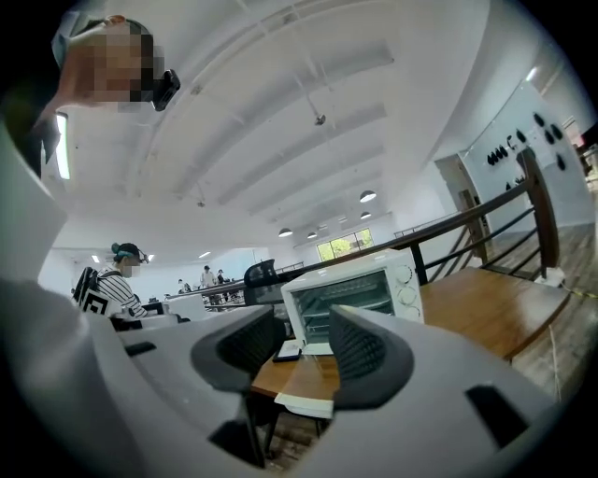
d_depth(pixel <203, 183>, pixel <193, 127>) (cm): 127
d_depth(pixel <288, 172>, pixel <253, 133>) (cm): 135
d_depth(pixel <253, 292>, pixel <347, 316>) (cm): 94
